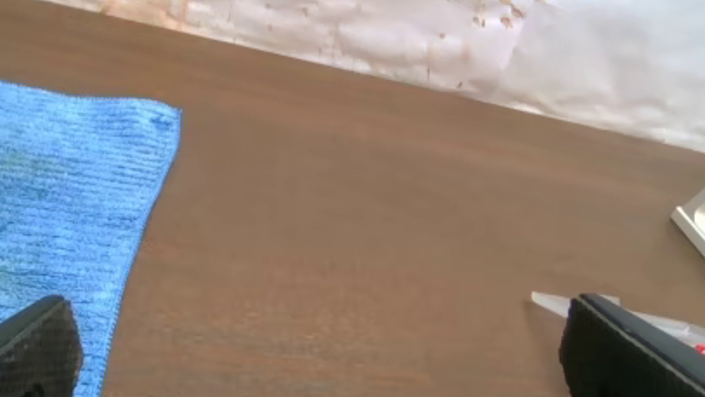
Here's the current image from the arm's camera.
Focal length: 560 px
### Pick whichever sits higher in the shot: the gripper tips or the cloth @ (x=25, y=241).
The cloth @ (x=25, y=241)

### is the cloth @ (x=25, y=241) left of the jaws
Yes

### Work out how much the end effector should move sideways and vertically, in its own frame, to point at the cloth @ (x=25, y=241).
0.166 m left; 0.121 m down

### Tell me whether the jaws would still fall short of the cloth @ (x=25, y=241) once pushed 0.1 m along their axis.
Yes

